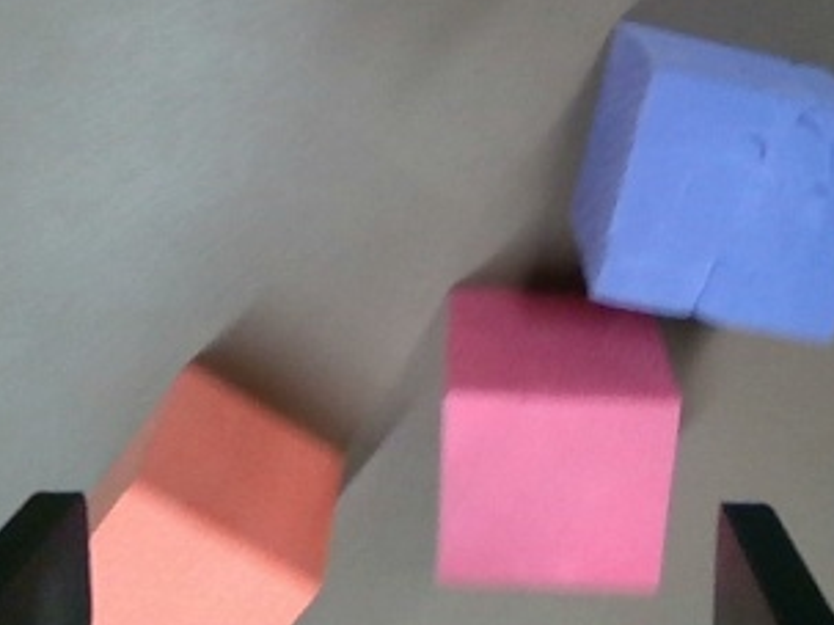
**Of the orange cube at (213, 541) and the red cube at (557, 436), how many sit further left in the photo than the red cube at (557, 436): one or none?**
one

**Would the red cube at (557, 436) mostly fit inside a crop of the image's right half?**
yes

